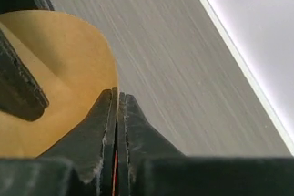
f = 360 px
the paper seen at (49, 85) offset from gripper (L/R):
left by 1 in
